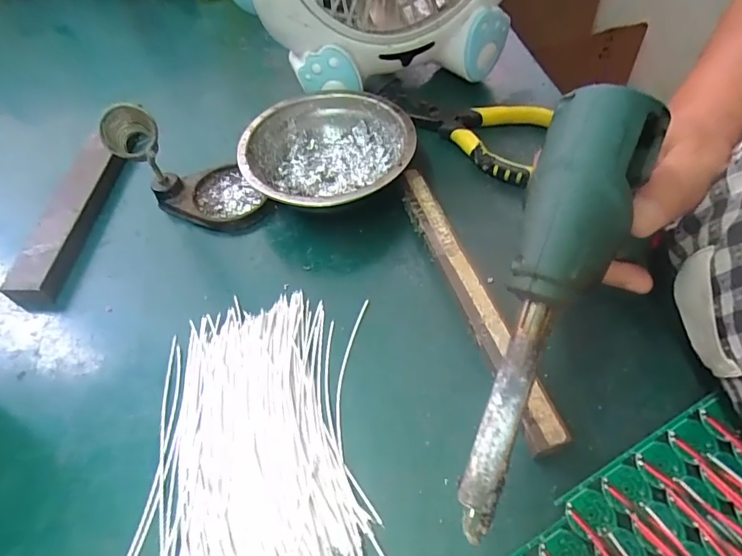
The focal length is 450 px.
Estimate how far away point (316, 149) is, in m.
0.321
